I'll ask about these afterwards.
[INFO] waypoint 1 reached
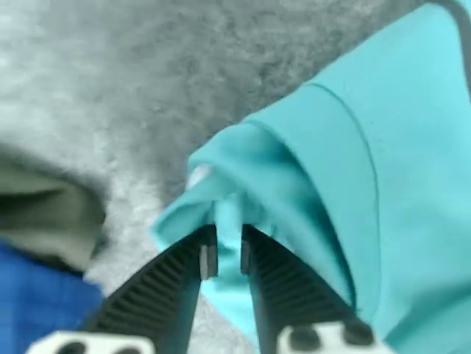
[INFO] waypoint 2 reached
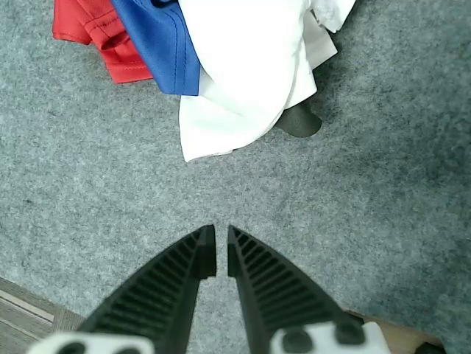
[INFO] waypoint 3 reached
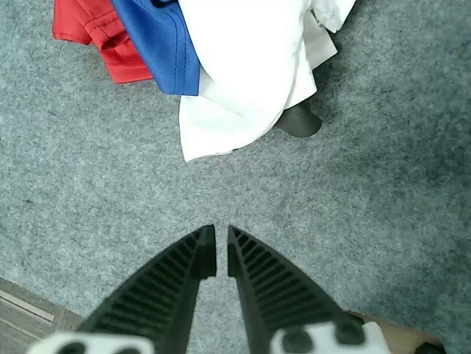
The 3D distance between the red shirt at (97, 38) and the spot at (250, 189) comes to 15.0 centimeters.
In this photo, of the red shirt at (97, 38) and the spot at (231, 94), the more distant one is the red shirt at (97, 38).
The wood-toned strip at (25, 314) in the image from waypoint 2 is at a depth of 115.2 centimeters.
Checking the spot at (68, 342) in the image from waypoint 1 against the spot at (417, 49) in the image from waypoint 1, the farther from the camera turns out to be the spot at (417, 49) in the image from waypoint 1.
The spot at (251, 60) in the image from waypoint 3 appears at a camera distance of 17.6 centimeters.
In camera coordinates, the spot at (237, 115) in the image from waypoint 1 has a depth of 11.8 centimeters.
